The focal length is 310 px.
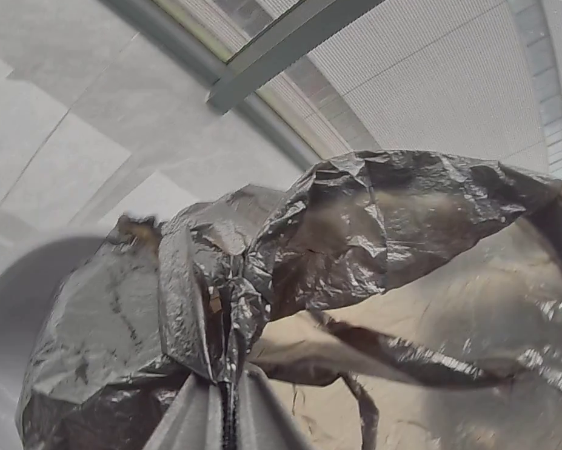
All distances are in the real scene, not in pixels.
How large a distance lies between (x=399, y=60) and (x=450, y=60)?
0.154 metres

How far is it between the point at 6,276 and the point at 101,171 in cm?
39.0

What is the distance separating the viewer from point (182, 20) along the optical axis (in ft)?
2.512

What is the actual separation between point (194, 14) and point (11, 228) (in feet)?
2.458

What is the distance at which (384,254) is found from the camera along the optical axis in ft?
0.324

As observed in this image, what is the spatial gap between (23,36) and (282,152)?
0.826m

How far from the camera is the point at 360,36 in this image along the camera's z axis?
771 millimetres

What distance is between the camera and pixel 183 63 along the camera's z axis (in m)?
0.795

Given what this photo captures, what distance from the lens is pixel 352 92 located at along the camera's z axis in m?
0.933

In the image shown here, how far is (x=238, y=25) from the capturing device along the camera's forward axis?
30.94 inches

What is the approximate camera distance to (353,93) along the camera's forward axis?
933 mm

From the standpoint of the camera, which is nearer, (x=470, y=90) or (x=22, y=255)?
(x=22, y=255)

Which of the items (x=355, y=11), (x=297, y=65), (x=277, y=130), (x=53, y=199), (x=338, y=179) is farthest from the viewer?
(x=277, y=130)

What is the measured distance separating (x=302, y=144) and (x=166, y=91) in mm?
536

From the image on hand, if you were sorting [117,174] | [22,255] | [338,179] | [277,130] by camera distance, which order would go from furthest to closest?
1. [277,130]
2. [117,174]
3. [22,255]
4. [338,179]

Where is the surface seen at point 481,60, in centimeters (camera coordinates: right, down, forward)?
(60.3, -45.9, 78.1)

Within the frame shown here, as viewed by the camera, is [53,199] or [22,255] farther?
[53,199]

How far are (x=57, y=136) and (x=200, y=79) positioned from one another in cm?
50.0

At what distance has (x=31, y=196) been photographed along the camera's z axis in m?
0.387

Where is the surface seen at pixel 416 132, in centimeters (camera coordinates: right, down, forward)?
(47.8, -31.1, 104.3)

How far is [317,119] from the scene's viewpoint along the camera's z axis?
1037 millimetres

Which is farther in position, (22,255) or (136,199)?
(136,199)

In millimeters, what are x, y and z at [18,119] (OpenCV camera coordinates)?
(-433, -173, 390)
